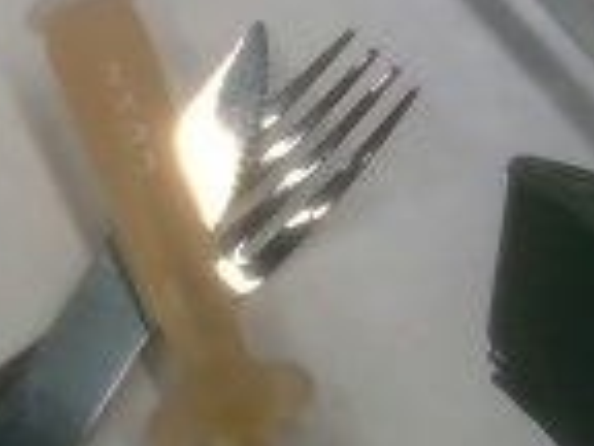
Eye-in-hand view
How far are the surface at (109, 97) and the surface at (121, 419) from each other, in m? 0.054 m
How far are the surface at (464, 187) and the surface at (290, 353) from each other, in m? 0.046 m
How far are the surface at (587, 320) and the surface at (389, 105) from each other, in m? 0.096 m
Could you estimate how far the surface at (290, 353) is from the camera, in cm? 15.9 cm
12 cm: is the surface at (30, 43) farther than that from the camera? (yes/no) Yes
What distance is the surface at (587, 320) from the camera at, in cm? 8.9 cm
